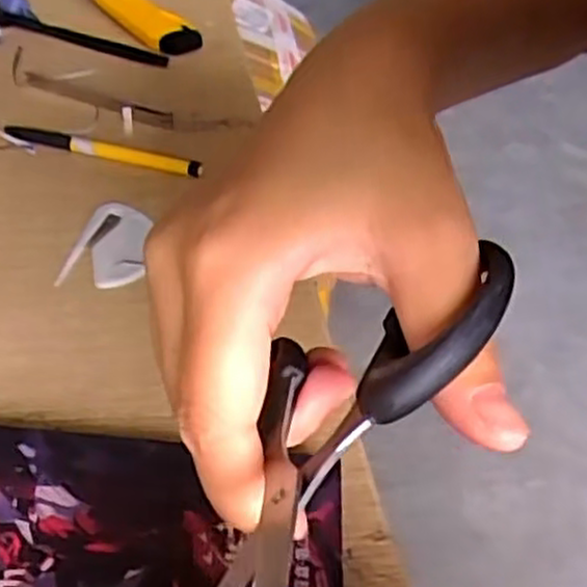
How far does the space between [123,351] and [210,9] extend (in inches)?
16.31

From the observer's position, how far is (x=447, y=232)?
0.180 m

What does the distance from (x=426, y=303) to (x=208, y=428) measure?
55mm

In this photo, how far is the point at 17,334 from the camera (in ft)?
1.205

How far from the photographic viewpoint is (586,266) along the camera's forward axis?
1722 mm

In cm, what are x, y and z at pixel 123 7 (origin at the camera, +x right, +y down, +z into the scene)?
(-14.5, -24.5, 65.1)

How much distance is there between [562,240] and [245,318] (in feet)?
5.560

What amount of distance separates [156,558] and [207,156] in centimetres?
29.4

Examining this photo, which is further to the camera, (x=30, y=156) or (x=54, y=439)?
(x=30, y=156)

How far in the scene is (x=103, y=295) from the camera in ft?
1.294

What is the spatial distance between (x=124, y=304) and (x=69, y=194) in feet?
0.356

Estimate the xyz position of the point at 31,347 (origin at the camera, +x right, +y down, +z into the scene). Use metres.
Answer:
(-0.124, 0.026, 0.362)

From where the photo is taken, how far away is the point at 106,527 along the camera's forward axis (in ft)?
0.899

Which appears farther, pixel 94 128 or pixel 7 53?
pixel 7 53

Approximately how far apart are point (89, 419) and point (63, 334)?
0.055 meters

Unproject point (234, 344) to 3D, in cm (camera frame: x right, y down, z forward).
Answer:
(-1.3, 1.1, 17.3)

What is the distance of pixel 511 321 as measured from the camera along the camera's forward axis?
59.05 inches

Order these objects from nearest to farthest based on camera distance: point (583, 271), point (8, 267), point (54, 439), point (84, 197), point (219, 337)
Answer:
point (219, 337) → point (54, 439) → point (8, 267) → point (84, 197) → point (583, 271)

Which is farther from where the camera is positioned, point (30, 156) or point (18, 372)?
point (30, 156)

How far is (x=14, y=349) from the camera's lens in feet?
1.181

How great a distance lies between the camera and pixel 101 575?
261 mm

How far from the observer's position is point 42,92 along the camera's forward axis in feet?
1.798

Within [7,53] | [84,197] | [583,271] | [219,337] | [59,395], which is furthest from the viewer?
[583,271]
